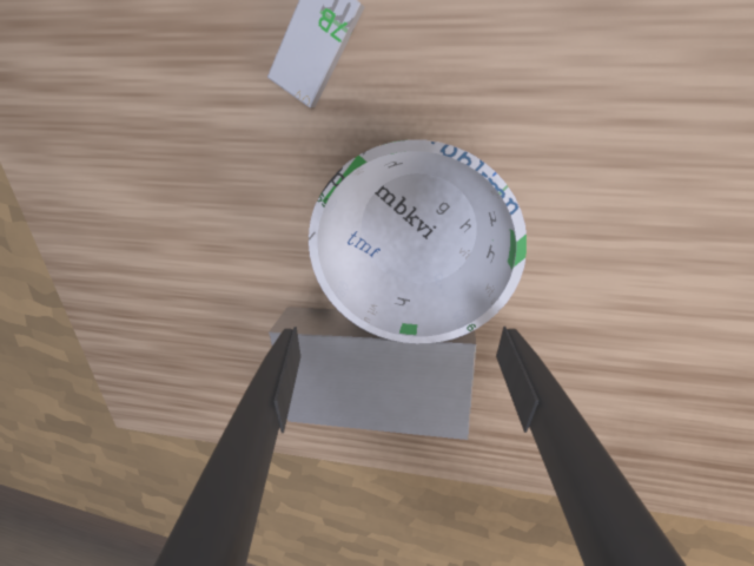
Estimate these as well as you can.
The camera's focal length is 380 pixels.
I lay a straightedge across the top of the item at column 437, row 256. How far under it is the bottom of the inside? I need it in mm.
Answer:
34 millimeters
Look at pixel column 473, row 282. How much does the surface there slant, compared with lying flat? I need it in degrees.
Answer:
56°
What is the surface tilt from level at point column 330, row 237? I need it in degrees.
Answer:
70°
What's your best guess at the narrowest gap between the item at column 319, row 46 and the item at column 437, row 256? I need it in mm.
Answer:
40 millimeters
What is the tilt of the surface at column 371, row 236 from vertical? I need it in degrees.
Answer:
90°
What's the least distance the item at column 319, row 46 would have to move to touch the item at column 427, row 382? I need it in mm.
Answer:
126 millimeters
